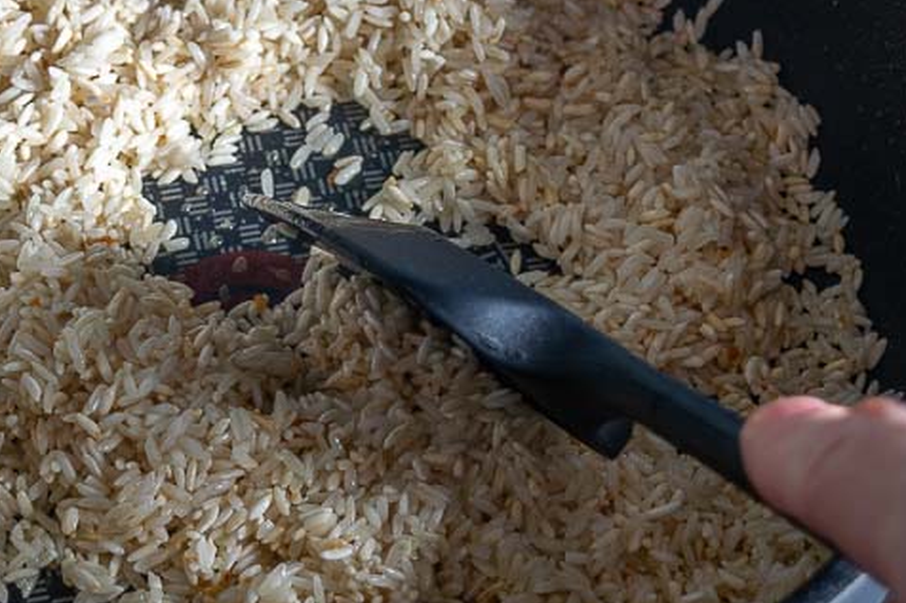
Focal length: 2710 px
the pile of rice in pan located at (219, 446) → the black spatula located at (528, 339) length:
0.060 m
